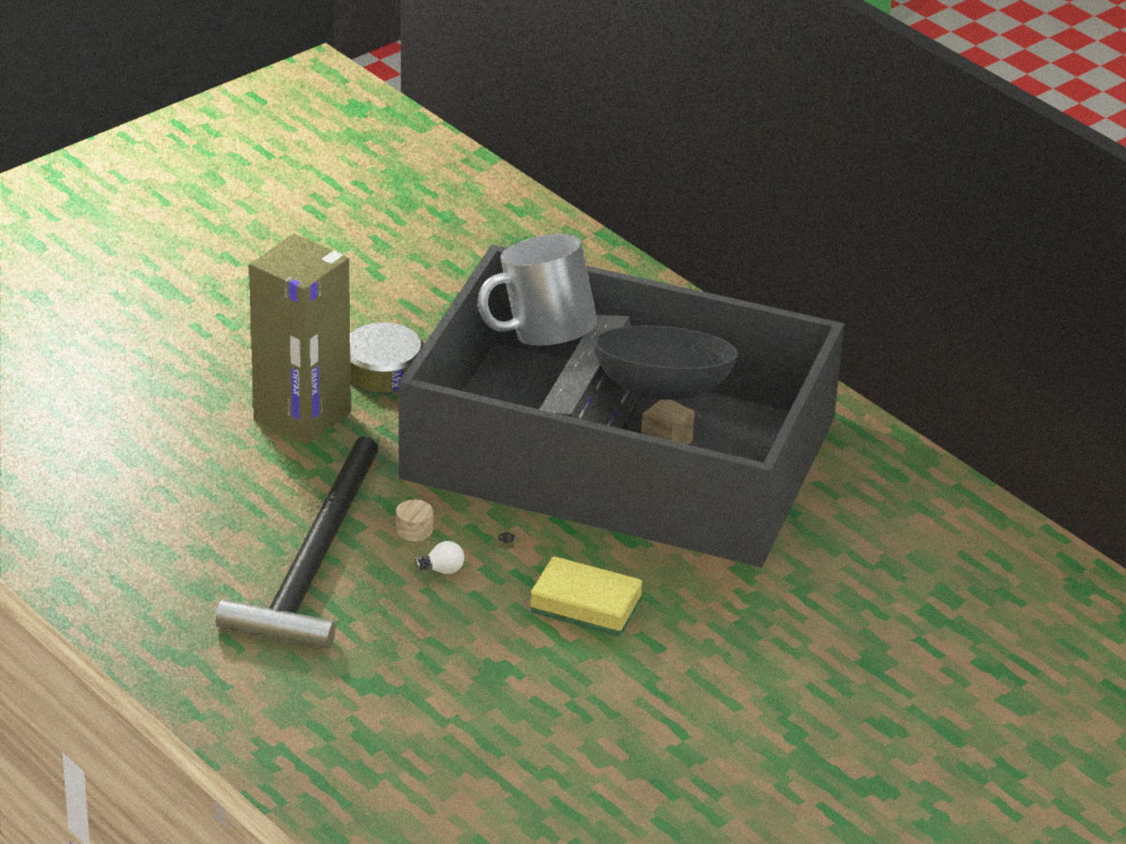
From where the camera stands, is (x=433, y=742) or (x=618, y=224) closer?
(x=433, y=742)

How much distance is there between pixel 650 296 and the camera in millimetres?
3454

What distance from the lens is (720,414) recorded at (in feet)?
11.382

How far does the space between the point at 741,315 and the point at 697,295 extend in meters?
0.049

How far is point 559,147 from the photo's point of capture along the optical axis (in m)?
3.985

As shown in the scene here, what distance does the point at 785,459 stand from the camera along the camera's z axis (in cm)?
326.9

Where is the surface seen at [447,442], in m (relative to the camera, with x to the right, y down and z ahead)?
(-0.114, 0.020, 3.323)

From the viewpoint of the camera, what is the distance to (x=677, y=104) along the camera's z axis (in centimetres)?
377.6

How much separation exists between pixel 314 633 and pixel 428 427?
277mm

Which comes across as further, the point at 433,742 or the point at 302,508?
the point at 302,508

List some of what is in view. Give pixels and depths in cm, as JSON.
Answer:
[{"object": "cube", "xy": [669, 422], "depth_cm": 339.2}, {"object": "sponge", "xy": [585, 595], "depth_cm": 319.4}]

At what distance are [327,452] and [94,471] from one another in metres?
0.234

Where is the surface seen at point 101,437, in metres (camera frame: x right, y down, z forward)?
(-0.467, 0.016, 3.411)

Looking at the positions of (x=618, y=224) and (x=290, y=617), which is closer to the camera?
(x=290, y=617)

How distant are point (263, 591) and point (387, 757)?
262 mm

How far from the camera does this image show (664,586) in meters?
3.250

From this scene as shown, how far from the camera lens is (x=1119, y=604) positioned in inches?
127.95

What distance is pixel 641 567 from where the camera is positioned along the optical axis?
3.272 m
